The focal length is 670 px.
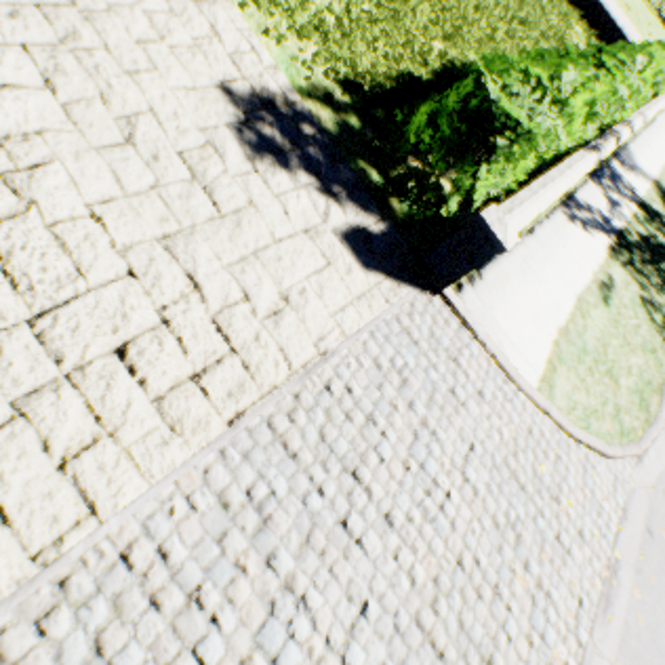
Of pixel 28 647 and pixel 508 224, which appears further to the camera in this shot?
pixel 508 224

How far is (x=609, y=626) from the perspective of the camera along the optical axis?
625 centimetres

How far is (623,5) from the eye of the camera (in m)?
34.7

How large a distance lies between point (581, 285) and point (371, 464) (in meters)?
6.08

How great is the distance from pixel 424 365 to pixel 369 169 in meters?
2.46

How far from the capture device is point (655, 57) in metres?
16.0

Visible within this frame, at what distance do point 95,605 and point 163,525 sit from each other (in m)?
0.56

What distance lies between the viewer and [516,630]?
5.36 metres

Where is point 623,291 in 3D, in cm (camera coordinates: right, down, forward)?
(479, -70, 1108)

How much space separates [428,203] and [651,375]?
5.01 meters

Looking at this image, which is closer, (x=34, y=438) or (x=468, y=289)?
(x=34, y=438)

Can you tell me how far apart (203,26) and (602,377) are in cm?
638

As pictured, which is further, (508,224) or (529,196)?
(529,196)

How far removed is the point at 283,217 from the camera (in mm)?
5935

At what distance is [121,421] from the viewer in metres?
3.94

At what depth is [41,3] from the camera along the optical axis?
5.15m

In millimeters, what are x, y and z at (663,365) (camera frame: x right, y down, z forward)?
(5205, 492, 10623)

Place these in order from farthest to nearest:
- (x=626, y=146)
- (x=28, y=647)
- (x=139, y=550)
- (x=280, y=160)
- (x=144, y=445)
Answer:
(x=626, y=146), (x=280, y=160), (x=144, y=445), (x=139, y=550), (x=28, y=647)

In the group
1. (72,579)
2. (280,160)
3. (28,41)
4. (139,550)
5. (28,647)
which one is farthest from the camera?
(280,160)

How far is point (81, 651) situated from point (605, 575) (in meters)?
5.18

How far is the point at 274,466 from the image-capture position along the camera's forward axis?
4.54 m

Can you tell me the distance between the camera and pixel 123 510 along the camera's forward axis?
12.1 ft

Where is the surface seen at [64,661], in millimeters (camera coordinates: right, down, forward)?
(-1238, 1512, 3163)
